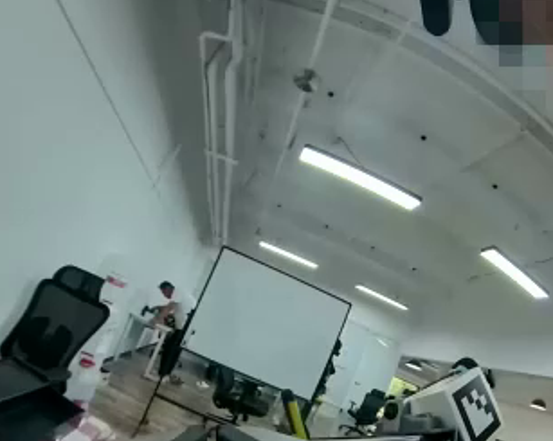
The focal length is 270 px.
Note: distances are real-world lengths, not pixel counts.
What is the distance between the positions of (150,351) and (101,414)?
9.021 ft

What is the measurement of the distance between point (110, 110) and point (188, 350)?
5.944 ft

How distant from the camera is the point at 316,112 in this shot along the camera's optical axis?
323.0 cm

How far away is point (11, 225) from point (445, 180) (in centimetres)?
413.5

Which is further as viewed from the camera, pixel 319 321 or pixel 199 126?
pixel 199 126

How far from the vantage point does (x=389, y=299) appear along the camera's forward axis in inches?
210.73

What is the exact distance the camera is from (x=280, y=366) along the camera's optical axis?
194.8 cm

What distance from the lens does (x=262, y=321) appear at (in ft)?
6.674

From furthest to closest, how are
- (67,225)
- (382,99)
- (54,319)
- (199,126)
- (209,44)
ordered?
(199,126) → (382,99) → (209,44) → (67,225) → (54,319)

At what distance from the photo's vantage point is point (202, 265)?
5014mm

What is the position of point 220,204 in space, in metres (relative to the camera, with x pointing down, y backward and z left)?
(-0.259, -4.067, 0.820)

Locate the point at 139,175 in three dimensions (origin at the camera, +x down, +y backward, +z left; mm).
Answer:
(-446, -2245, 1180)

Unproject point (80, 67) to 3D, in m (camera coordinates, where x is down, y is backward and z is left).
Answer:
(-0.897, -1.194, 0.978)

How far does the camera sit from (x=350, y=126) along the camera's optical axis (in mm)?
3234

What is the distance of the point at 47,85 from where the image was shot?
1.016 meters

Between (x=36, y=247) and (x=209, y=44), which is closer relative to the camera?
(x=36, y=247)

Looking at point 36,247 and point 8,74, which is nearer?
point 8,74

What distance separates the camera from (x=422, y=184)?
3.554m

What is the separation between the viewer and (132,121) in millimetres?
1873

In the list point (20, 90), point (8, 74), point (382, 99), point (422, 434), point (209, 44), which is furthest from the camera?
point (382, 99)

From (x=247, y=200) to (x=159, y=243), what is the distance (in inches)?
99.05

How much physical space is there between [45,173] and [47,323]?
85.6cm

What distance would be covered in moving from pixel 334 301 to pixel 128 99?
2.207m
